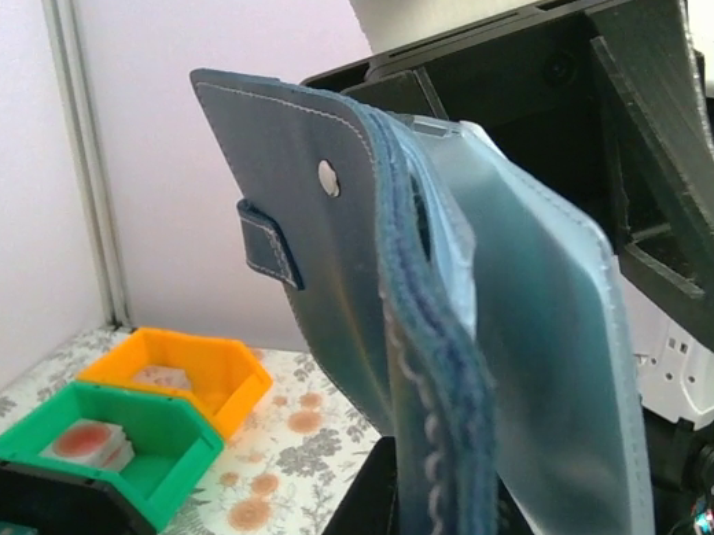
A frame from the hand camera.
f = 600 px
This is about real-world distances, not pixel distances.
need distance point column 197, row 7 to point column 669, row 126
Roughly is fine.
Answer:
Straight line: 0.79 meters.
how far between point column 448, row 45 and point column 571, row 222
Roughly is fine.
Answer:
Roughly 0.07 meters.
How long would a straight line from point column 678, row 368 to point column 26, row 520 be? Roughly is fine.
Answer:
Looks like 0.60 meters.
Which is closer to the camera if you compare point column 571, row 222 and point column 650, row 39?
Answer:
Point column 571, row 222.
What's the range from the camera to point column 678, row 368? Roughly is fine.
Answer:
Roughly 0.46 meters from the viewpoint.
Which one is closer to the lens, point column 197, row 7 or point column 26, row 520, in this image?
Answer:
It looks like point column 26, row 520 is nearer.
